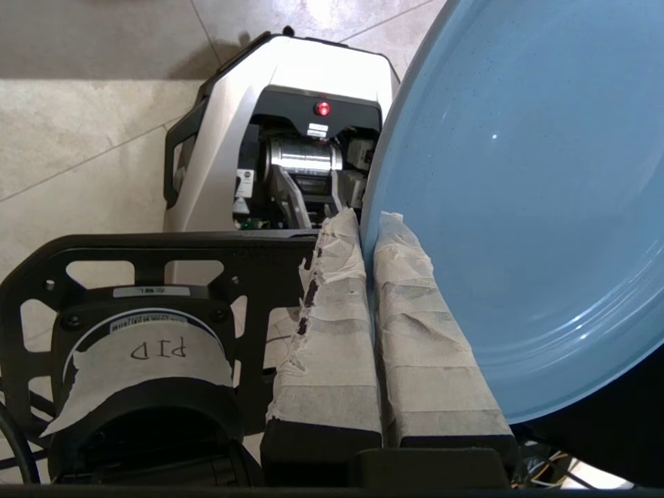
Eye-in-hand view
Operator: At what distance from the camera does the surface at 289,115 appear? Measure in centimetres. Round it. Say it as you would aloud.
Robot: Ninety centimetres
Operator: Estimate the camera's range to the surface at 22,52. Measure in centimetres. Round it. Say it as you would aloud.
Robot: Eighty-eight centimetres
Operator: Checking: how far is the surface at 120,102 from my camera right now? Measure in centimetres. Round it. Say it as you would aloud.
Robot: Ninety-eight centimetres
